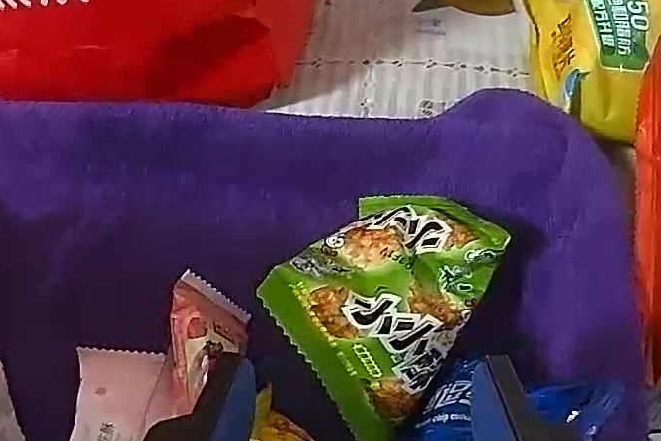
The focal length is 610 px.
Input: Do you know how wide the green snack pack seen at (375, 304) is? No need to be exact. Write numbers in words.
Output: Five centimetres.
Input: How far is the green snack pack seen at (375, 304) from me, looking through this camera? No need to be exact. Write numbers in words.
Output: Seventeen centimetres.
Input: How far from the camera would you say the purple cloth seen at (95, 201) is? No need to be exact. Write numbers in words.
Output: Twenty-four centimetres.
